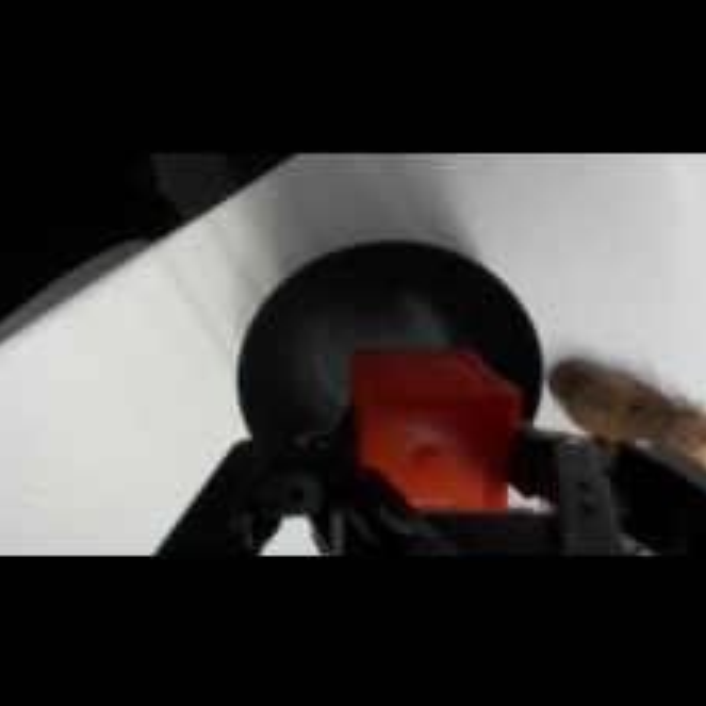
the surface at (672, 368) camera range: 27 cm
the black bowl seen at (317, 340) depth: 27 cm
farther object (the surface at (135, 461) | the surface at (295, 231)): The surface at (135, 461)
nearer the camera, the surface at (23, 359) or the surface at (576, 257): The surface at (576, 257)
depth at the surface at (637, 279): 25 cm
